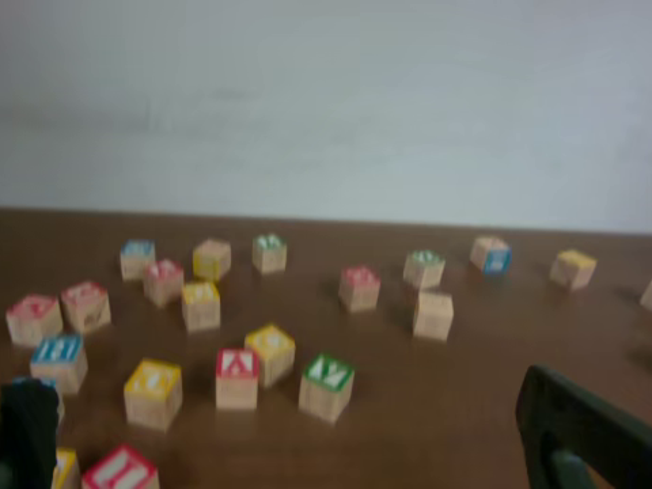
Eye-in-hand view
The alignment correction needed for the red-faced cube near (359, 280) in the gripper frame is 8.4 cm right and 15.2 cm down.
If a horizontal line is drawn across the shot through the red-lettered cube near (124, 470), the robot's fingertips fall above it.
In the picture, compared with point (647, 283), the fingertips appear lower.
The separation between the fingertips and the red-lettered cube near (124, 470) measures 19.1 cm.
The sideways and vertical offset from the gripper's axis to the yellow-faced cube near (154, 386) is 8.1 cm left and 14.6 cm down.
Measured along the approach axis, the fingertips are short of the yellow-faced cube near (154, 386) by 15.5 cm.
